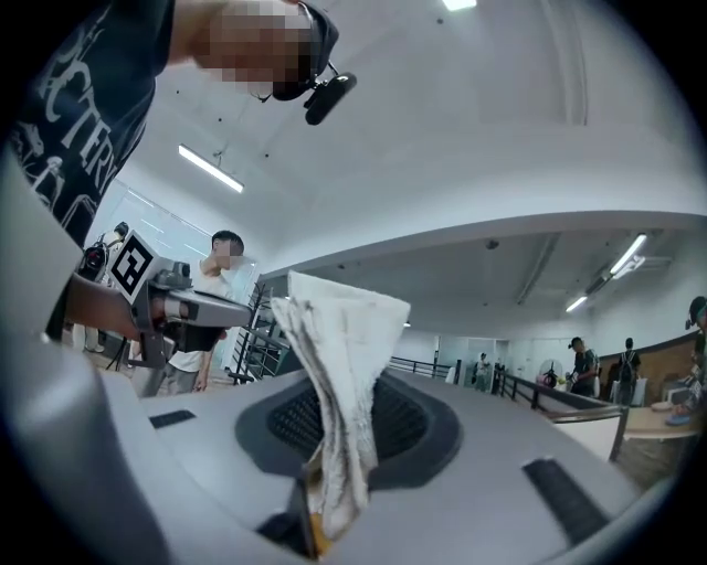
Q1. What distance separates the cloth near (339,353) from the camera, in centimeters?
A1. 9.0cm from the camera.

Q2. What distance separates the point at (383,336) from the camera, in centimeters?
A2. 10.3cm from the camera.

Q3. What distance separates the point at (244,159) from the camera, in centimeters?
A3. 229.2cm from the camera.

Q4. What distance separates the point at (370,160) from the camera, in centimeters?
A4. 211.5cm from the camera.

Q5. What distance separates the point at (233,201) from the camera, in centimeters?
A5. 275.5cm from the camera.

